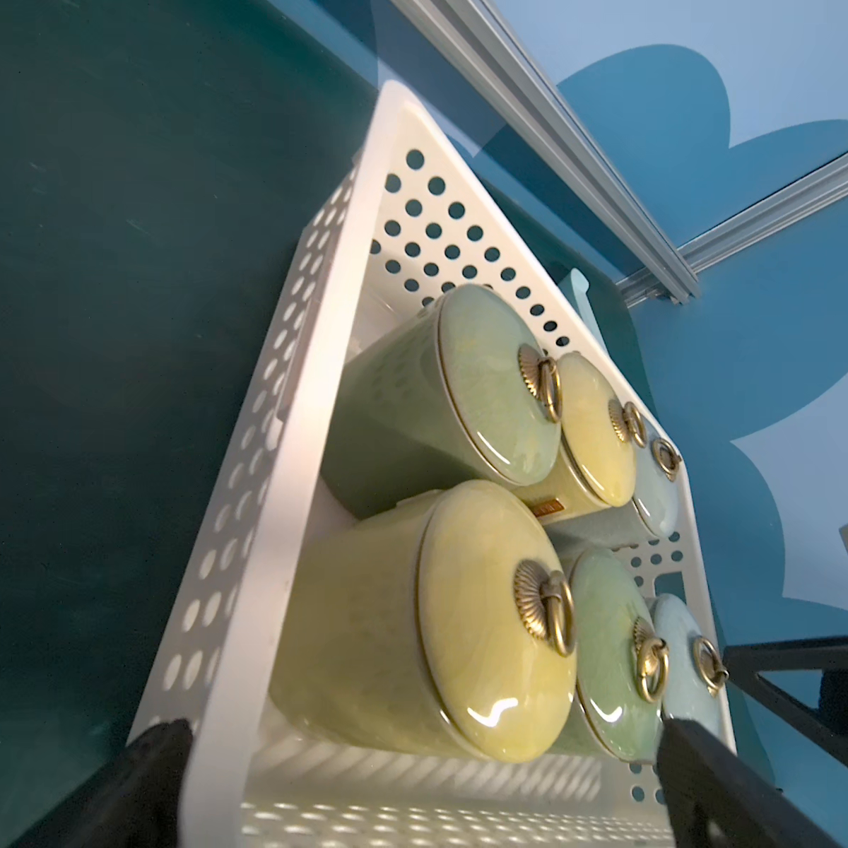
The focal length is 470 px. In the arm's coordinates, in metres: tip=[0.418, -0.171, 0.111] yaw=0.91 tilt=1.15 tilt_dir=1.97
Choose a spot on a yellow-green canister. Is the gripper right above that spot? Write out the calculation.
Yellow-green canister: pixel (425, 649)
Spot straight below the gripper: (217, 723)
Error right in the image ≈ 0.020 m
Error up in the image ≈ 0.017 m
Image right, in the arm's axes = (cos(yaw), sin(yaw)) = (cos(0.91), sin(0.91)) = (0.614, 0.790)
Image up, in the arm's axes = (-sin(yaw), cos(yaw)) = (-0.790, 0.614)
Move = error right · image right + error up · image up = 0.020 · (0.614, 0.790) + 0.017 · (-0.790, 0.614) = (-0.001, 0.026) m
Goal = tip + move = (0.418, -0.171) + (-0.001, 0.026) = (0.417, -0.145) m
Distance to move = √((-0.001)² + 0.026²) = 0.026 m
Lined up (within 0.02 m)? 0.026 ≥ 0.02, so no
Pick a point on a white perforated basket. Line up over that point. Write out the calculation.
White perforated basket: pixel (411, 234)
Spot straight below the gripper: (217, 723)
Error right in the image ≈ 0.039 m
Error up in the image ≈ 0.207 m
Image right, in the arm's axes = (cos(yaw), sin(yaw)) = (cos(0.91), sin(0.91)) = (0.614, 0.790)
Image up, in the arm's axes = (-sin(yaw), cos(yaw)) = (-0.790, 0.614)
Move = error right · image right + error up · image up = 0.039 · (0.614, 0.790) + 0.207 · (-0.790, 0.614) = (-0.140, 0.158) m
Goal = tip + move = (0.418, -0.171) + (-0.140, 0.158) = (0.278, -0.013) m
Distance to move = √((-0.140)² + 0.158²) = 0.211 m
Lined up before moving (within 0.02 m)? 0.211 ≥ 0.02, so no
